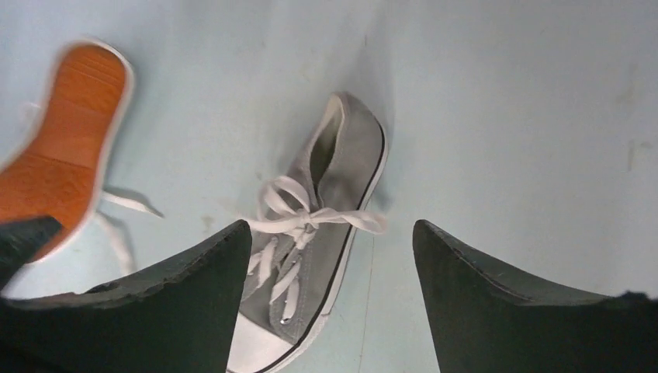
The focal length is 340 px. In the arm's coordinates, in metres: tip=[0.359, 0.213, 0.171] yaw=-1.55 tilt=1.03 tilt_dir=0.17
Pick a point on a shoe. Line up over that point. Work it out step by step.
Shoe: at (316, 198)
Where the gripper would land: (374, 227)
Offset right in the picture ≈ -0.040 m
Offset up in the picture ≈ 0.023 m
Picture right, in the arm's axes = (cos(yaw), sin(yaw)) = (cos(-1.55), sin(-1.55)) = (0.021, -1.000)
Picture up, in the arm's axes = (-sin(yaw), cos(yaw)) = (1.000, 0.021)
Move = offset right · picture right + offset up · picture up = -0.040 · (0.021, -1.000) + 0.023 · (1.000, 0.021) = (0.022, 0.040) m
Goal = tip + move = (0.359, 0.213) + (0.022, 0.040) = (0.381, 0.253) m
Distance to move = √(0.022² + 0.040²) = 0.046 m
Lined up before moving (within 0.02 m)? 0.046 ≥ 0.02, so no
